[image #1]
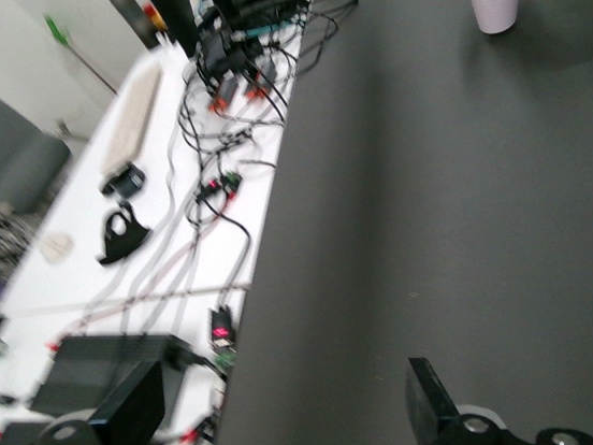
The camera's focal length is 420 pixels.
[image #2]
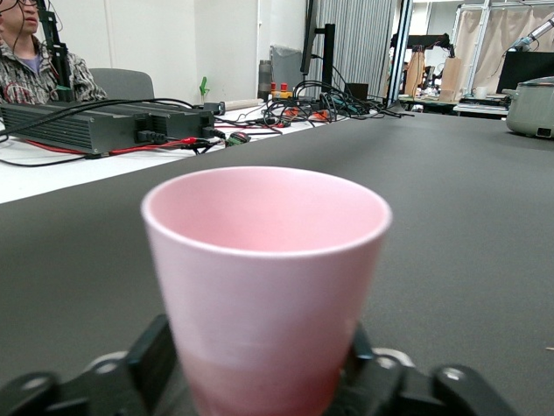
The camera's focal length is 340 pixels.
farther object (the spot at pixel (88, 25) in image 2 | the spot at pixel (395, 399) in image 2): the spot at pixel (88, 25) in image 2
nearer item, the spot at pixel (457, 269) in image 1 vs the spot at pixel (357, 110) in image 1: the spot at pixel (457, 269) in image 1
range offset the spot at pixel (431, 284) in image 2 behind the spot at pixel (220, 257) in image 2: 12.7 cm
